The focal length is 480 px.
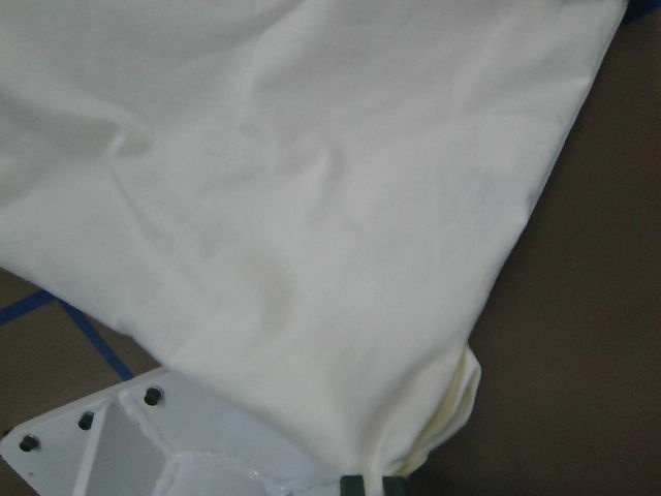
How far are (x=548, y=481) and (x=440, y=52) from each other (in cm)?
27.7

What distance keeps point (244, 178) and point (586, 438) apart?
0.263m

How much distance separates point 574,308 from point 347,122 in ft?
0.541

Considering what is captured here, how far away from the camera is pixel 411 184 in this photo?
23.1 centimetres

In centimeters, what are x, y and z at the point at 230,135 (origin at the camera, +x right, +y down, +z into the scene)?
(-5.0, -5.5, 23.7)

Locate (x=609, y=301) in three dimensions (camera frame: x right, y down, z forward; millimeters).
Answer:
(155, 31, 266)

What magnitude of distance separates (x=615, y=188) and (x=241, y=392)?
20.9cm

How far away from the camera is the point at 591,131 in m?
0.234

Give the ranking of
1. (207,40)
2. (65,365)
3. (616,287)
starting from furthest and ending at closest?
(65,365), (616,287), (207,40)

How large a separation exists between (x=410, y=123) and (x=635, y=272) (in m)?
0.148

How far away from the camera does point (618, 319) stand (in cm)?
26.9

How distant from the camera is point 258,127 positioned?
237 mm

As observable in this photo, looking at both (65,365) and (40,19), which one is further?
(65,365)

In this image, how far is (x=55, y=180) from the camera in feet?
0.791

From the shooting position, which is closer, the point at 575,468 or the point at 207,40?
the point at 207,40

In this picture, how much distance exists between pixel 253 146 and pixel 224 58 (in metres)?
0.045

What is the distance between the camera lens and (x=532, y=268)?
0.864ft

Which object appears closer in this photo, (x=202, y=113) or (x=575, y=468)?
(x=202, y=113)

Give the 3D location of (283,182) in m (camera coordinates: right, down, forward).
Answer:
(-0.024, -0.031, 0.234)

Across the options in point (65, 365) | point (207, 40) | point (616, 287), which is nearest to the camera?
point (207, 40)

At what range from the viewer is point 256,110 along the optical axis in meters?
0.236

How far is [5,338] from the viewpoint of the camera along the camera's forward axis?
11.75 inches

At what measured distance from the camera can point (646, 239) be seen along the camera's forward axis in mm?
250
